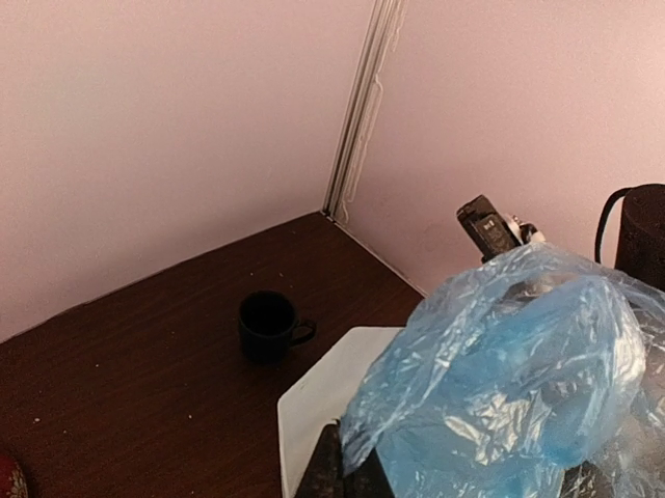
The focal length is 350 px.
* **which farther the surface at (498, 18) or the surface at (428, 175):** surface at (428, 175)
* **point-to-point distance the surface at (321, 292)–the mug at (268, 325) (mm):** 151
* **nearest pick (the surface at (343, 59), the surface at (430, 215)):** surface at (343, 59)
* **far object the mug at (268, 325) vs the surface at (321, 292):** surface at (321, 292)
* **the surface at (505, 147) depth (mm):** 561
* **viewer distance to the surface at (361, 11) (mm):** 581
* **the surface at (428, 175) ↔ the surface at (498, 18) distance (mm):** 350
